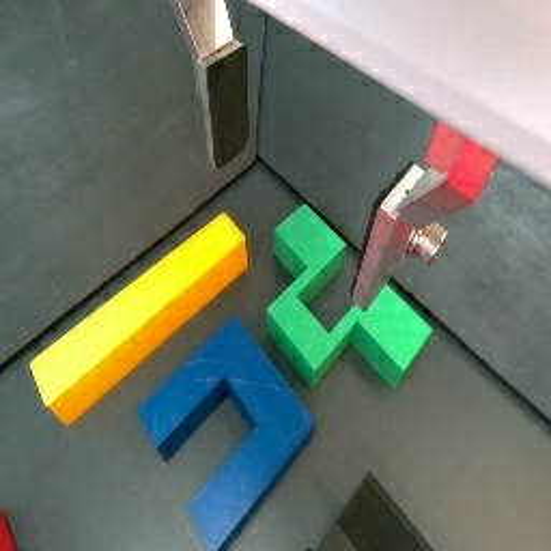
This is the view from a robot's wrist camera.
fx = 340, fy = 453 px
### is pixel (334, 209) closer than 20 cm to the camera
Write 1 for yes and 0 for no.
0

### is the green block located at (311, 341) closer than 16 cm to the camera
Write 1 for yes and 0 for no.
0

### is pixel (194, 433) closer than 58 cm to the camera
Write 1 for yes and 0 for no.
1

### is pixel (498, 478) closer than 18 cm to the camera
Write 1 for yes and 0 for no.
0

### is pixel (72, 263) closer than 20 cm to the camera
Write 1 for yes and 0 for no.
0

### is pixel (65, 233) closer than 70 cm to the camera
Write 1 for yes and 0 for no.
1

